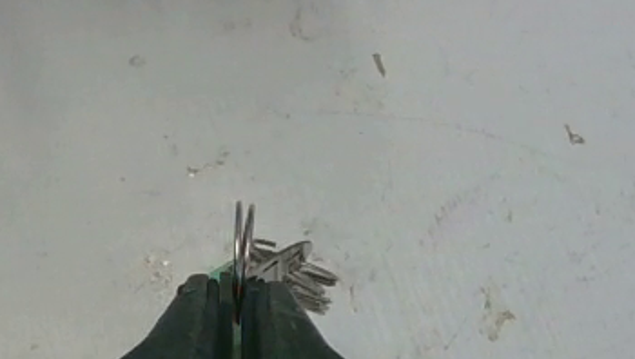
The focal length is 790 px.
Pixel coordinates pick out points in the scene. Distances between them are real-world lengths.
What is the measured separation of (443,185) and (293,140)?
0.067 meters

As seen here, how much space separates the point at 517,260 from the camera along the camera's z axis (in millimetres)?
331

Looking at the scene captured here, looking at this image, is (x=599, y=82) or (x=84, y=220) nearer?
(x=84, y=220)

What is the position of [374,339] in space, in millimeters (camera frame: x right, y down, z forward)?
(21, 62, 308)

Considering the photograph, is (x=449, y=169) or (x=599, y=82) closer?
(x=449, y=169)

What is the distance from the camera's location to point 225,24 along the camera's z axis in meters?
0.364

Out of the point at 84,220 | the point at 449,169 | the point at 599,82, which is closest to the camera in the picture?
the point at 84,220

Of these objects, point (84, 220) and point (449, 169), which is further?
point (449, 169)

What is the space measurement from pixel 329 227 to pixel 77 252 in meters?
0.102

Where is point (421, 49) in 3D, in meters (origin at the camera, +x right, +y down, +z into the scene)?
(0.047, -0.060, 0.373)

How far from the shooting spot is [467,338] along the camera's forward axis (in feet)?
1.027

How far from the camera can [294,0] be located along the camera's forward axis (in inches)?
14.81

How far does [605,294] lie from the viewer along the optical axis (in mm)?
330

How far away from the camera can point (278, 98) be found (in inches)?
13.81

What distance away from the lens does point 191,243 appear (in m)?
0.314

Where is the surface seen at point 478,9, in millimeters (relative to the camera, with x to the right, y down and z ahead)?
(76, -82, 388)

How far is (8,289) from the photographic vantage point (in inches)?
11.63

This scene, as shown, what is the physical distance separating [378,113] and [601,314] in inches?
4.90

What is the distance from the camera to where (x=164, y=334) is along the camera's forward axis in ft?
0.350

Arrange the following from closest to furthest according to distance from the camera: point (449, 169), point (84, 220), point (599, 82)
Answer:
point (84, 220)
point (449, 169)
point (599, 82)

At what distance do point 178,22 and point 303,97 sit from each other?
6.8 cm

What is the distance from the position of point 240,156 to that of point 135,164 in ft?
0.146

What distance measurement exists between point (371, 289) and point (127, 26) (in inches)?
6.39
